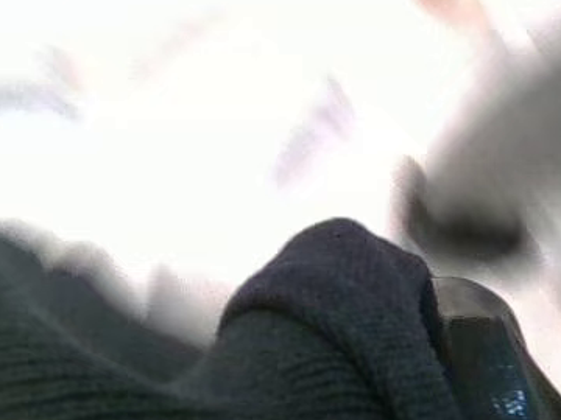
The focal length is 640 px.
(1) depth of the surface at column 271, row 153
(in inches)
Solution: It's roughly 32.0 in from the lens.
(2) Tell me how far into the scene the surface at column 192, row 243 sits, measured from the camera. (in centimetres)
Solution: The camera is 75.8 cm from the surface at column 192, row 243.
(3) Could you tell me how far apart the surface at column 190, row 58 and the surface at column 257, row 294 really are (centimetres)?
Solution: I'd say 79.4 cm.
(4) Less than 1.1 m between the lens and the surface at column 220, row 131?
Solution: Yes.
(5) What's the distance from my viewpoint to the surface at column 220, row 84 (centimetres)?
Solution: 82.3 cm or so.
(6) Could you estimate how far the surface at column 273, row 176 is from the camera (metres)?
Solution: It's 0.803 m away.
